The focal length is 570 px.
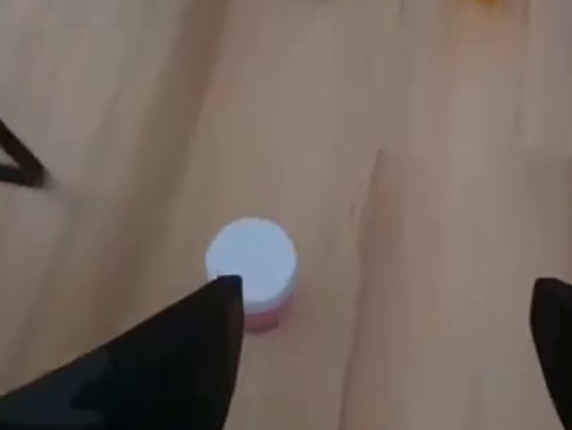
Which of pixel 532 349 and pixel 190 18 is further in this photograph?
pixel 190 18

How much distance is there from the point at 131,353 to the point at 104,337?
0.251 meters

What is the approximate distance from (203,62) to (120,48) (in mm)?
53

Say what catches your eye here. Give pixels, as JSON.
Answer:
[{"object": "white cap", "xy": [252, 270]}]

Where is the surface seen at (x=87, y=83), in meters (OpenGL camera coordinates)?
(-0.121, 0.081, -0.363)

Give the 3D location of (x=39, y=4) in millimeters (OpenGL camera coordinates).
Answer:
(-157, 136, -382)

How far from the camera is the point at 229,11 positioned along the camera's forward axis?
38.4 cm

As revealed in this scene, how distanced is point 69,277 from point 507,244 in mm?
249

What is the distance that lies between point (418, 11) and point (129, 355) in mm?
369

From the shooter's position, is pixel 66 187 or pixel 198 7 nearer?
pixel 66 187

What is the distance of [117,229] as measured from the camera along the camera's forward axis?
0.330m

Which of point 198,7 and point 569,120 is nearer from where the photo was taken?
point 569,120

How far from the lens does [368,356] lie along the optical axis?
0.307 metres

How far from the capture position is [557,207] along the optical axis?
0.339m

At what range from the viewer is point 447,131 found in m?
0.356

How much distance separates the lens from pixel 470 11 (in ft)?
1.276

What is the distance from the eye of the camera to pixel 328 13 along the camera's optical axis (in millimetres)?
385

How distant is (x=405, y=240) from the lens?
33.0 cm
